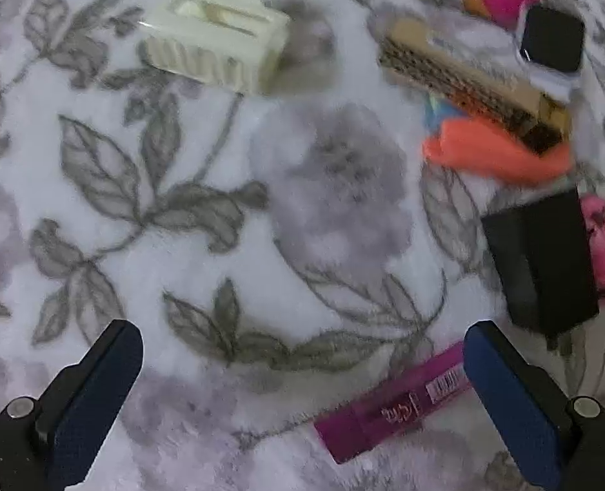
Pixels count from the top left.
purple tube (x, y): <393, 405>
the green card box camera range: green card box not found
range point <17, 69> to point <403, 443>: 0.237 m
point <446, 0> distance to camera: 0.172 m
